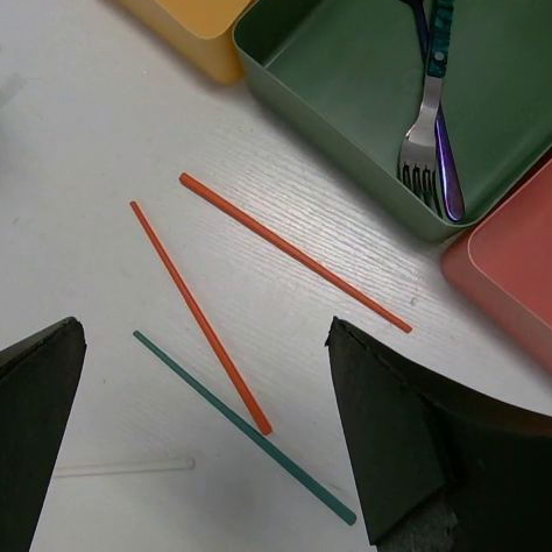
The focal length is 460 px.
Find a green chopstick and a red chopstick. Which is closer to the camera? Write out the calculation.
Green chopstick: pixel (313, 487), depth ~ 29.2 cm
Red chopstick: pixel (186, 179), depth ~ 32.6 cm
Comparison: 29.2 < 32.6
Closer to the camera: green chopstick
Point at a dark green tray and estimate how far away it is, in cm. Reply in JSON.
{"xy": [332, 59], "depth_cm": 31.9}
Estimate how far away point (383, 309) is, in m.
0.29
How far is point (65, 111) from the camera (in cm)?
35.7
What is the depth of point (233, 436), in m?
0.30
